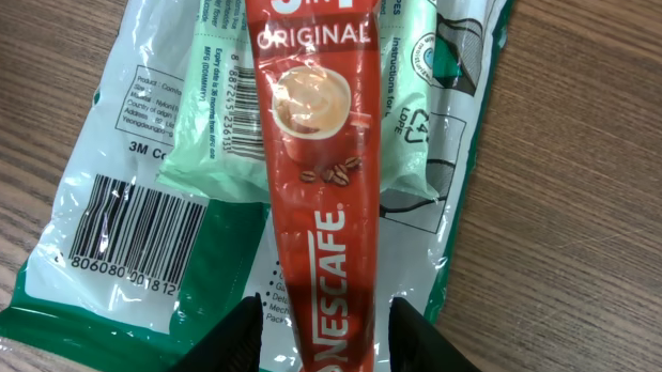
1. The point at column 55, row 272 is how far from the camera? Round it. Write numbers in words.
Eleven centimetres
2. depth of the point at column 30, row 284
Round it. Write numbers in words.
Eleven centimetres
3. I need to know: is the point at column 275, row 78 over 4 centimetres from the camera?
Yep
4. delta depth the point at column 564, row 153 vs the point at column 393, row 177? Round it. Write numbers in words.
Three centimetres
